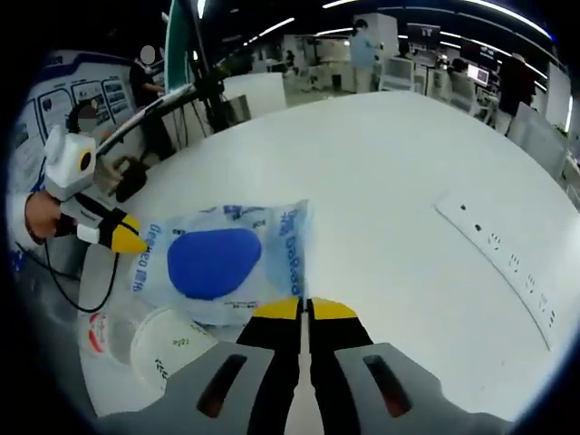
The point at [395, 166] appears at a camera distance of 0.243 meters.
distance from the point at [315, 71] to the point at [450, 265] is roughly 4.790 meters
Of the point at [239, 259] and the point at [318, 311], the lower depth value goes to the point at [318, 311].
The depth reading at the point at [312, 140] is 0.316 meters.
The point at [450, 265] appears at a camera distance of 0.133 meters.
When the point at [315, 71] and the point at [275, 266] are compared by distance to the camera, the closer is the point at [275, 266].
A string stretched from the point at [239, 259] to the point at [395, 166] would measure 0.231 meters.
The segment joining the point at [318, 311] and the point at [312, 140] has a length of 0.287 meters.
